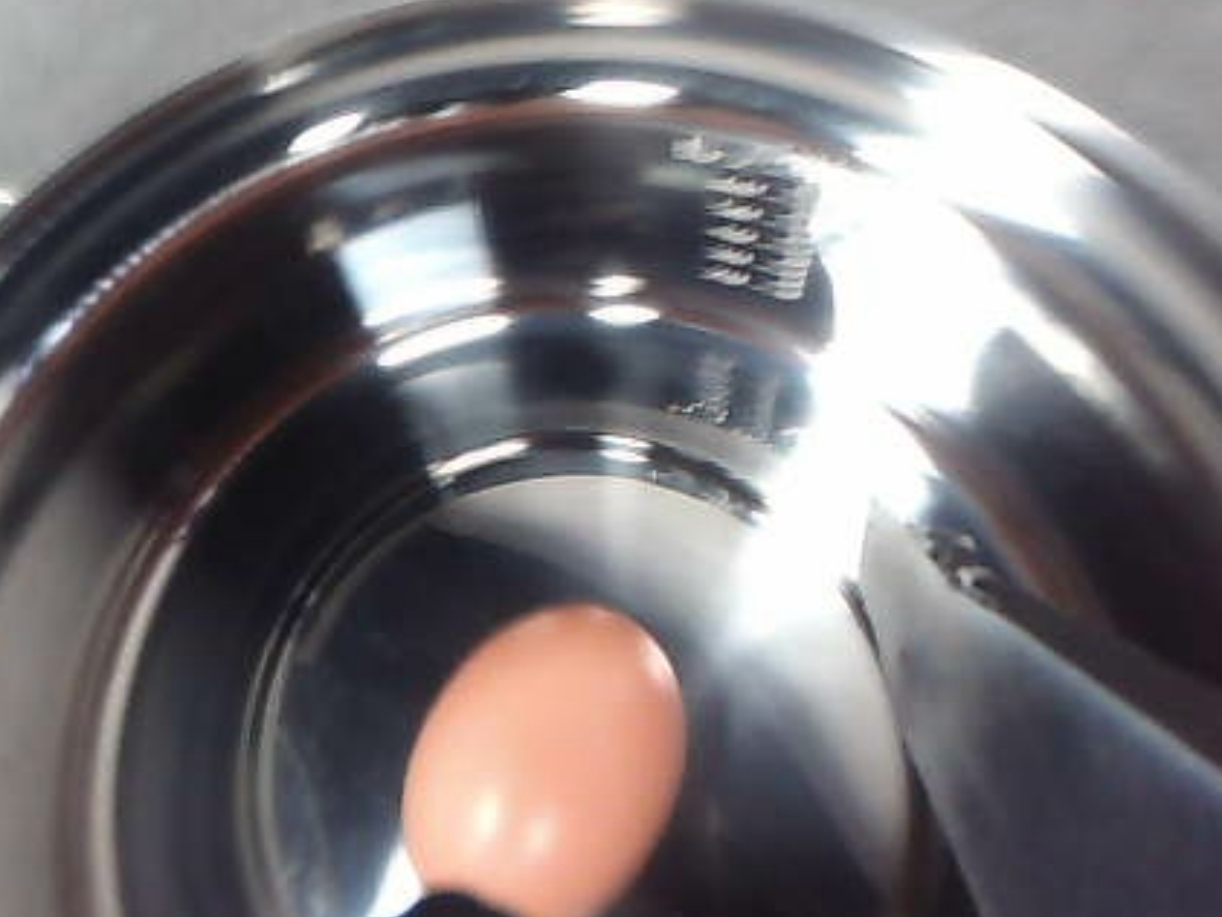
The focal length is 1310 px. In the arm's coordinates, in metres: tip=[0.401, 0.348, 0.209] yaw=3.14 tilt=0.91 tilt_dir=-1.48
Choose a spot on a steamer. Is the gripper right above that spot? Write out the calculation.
Steamer: at (753, 280)
Spot straight below the gripper: (483, 758)
Gap right in the picture ≈ 0.054 m
Gap up in the picture ≈ 0.086 m
Picture right, in the arm's axes = (cos(yaw), sin(yaw)) = (cos(3.14), sin(3.14)) = (-1.000, 0.002)
Picture up, in the arm's axes = (-sin(yaw), cos(yaw)) = (-0.002, -1.000)
Move = gap right × picture right + gap up × picture up = 0.054 × (-1.000, 0.002) + 0.086 × (-0.002, -1.000) = (-0.054, -0.086) m
Target = tip + move = (0.401, 0.348) + (-0.054, -0.086) = (0.347, 0.262) m
Distance to move = √((-0.054)² + (-0.086)²) = 0.102 m
Lined up (within 0.02 m)? 0.102 ≥ 0.02, so no
